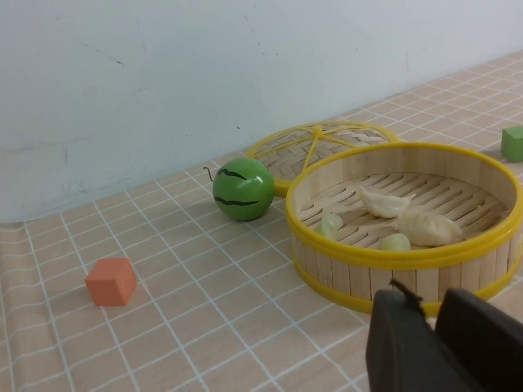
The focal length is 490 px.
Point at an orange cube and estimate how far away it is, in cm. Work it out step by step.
Location: (111, 279)
Edge pixels: (85, 282), (137, 282)
Apparent span = 137 - 85 = 52 px
Actual span ~ 5.4 cm
Depth = focal length * actual span / apparent span = 490 * 5.4 / 52 = 50.9 cm
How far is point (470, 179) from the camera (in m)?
0.513
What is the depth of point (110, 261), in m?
0.518
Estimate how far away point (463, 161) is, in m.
0.518
